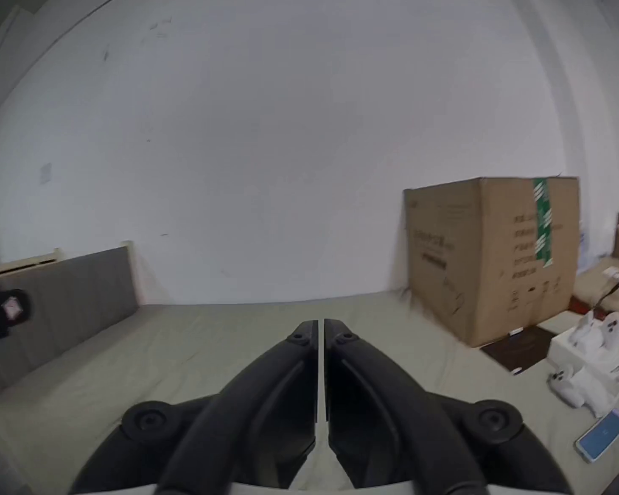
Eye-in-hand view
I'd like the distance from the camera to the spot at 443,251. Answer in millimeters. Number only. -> 762
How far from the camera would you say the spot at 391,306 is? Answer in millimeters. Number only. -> 973
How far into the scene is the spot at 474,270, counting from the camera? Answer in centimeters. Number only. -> 57.6
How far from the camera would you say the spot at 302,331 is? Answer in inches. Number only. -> 4.0
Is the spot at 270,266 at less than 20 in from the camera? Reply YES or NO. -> NO
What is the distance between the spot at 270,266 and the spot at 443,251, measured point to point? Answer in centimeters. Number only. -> 77.9
